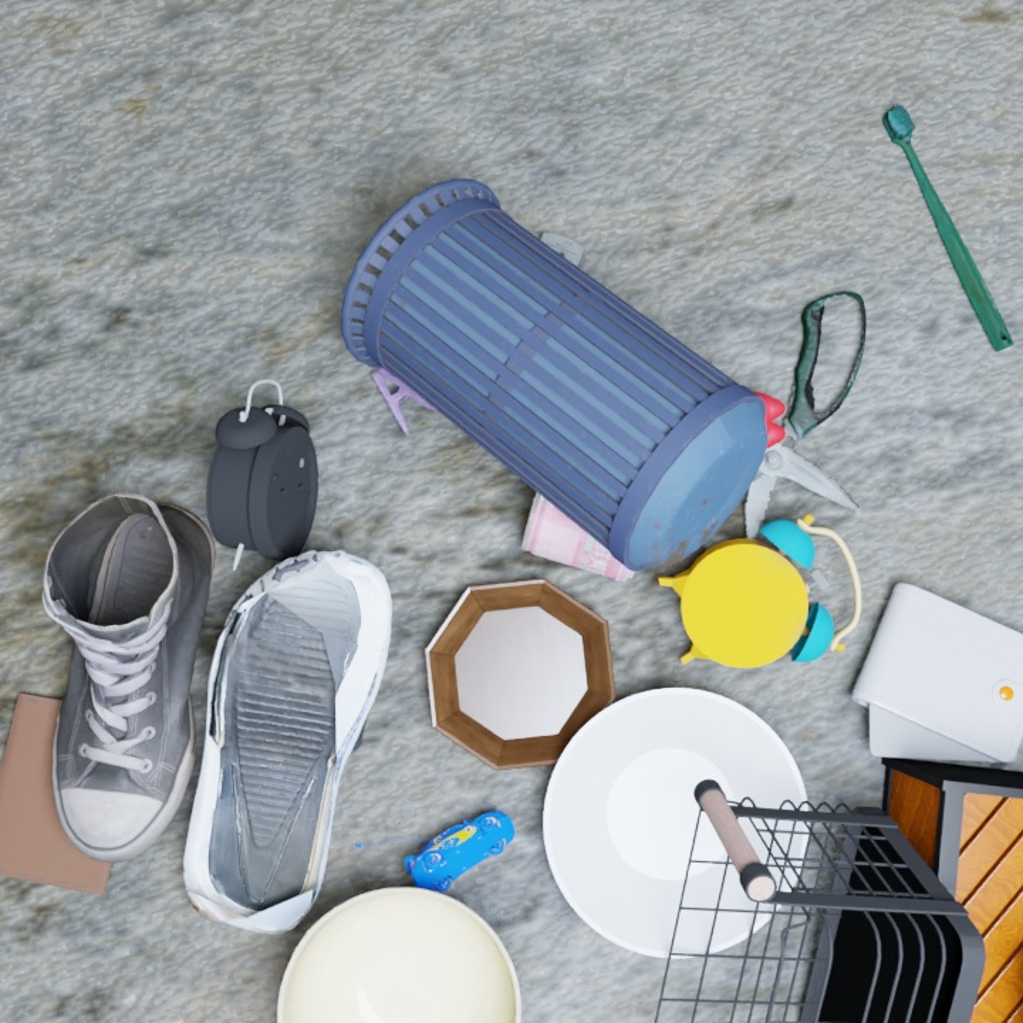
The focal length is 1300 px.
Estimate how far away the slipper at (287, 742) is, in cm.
85.7
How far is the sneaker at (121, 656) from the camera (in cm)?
82.1
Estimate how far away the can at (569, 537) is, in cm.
87.0
